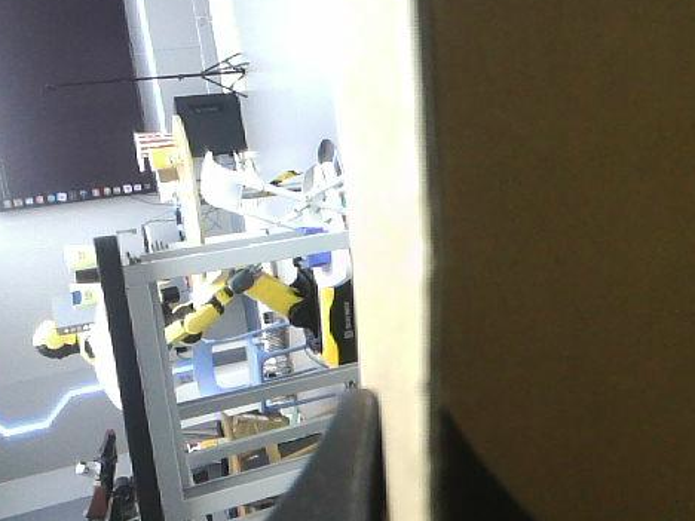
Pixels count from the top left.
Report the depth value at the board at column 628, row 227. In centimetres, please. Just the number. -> 8.7
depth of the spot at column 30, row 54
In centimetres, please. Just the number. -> 398.7
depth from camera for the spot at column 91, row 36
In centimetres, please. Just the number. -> 403.4
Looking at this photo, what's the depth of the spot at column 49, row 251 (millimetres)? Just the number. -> 4203
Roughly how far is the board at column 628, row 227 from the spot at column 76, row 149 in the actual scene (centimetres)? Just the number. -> 434.2
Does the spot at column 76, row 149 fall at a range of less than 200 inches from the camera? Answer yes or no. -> Yes
